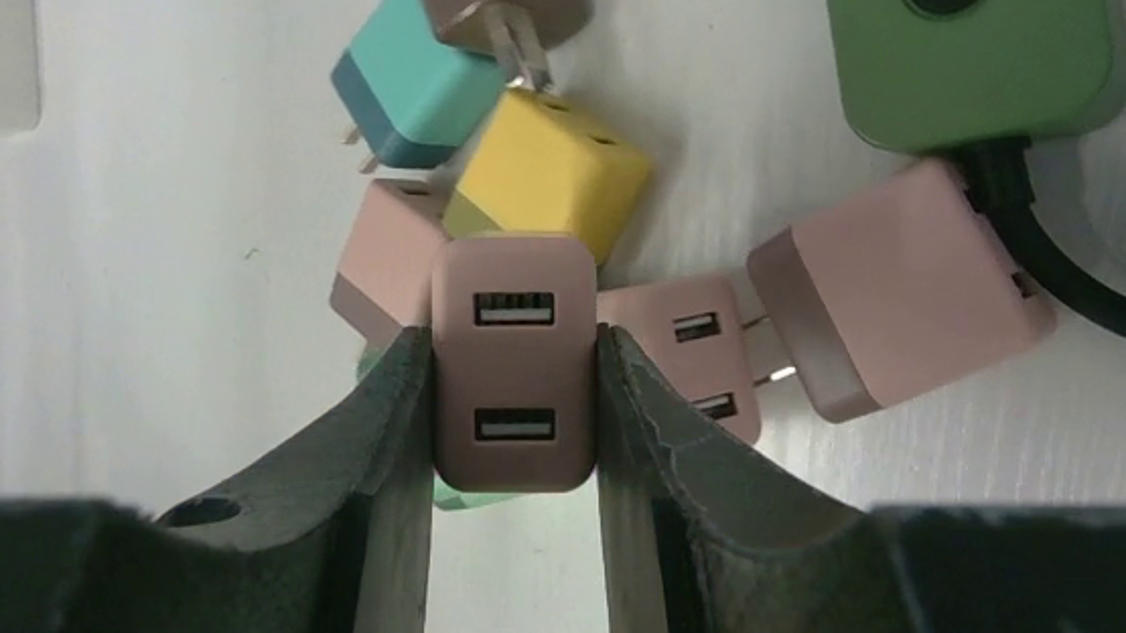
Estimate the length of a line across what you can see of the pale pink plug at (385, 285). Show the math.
Physical span ≈ 5.0 cm
Edge pixels: (371, 343), (411, 182)
Span in the image = √((411 - 371)² + (343 - 182)²) = 166 px
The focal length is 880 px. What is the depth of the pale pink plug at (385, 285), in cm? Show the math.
Distance = focal length × physical span / span in the image = 880 × 5.0 / 166 = 26.5 cm
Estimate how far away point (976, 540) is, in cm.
3.3
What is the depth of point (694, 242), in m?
0.224
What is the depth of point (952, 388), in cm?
18.7
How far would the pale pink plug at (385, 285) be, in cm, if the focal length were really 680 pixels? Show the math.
Distance = focal length × physical span / span in the image = 680 × 5.0 / 166 = 20.5 cm
